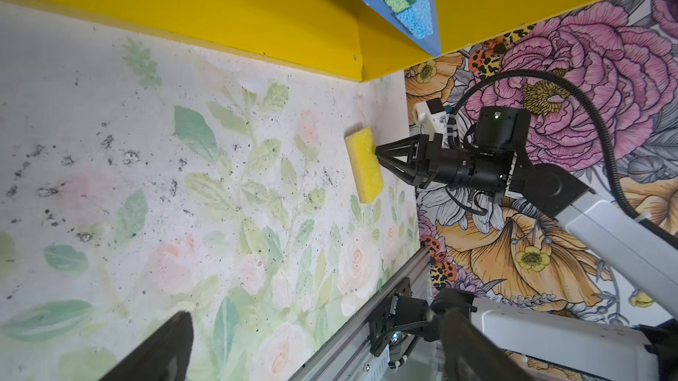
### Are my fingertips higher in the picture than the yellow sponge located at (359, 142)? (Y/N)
N

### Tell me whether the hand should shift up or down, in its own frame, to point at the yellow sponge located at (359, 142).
Down

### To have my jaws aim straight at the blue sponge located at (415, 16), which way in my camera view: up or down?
Up

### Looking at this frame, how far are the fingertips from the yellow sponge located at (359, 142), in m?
0.374 m

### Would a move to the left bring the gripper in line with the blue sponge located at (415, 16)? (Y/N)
N

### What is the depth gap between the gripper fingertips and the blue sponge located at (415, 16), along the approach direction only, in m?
0.223 m

